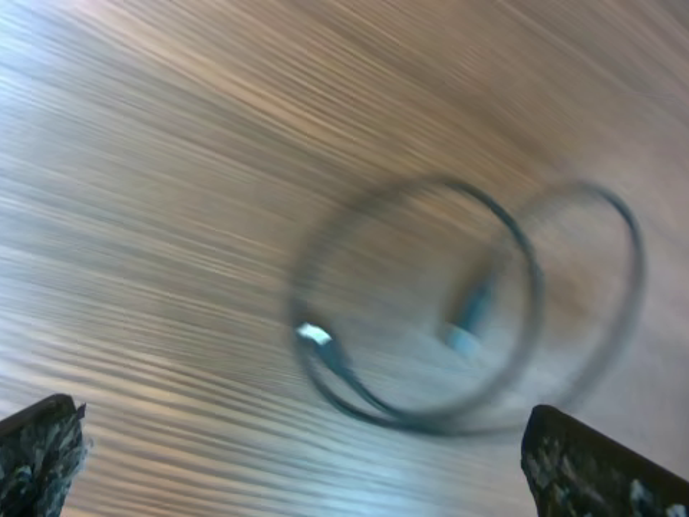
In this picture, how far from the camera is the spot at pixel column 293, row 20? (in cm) 20 centimetres
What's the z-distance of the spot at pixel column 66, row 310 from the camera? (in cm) 19 centimetres
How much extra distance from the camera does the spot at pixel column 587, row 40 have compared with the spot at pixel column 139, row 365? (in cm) 4 centimetres
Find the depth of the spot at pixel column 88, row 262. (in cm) 19 centimetres
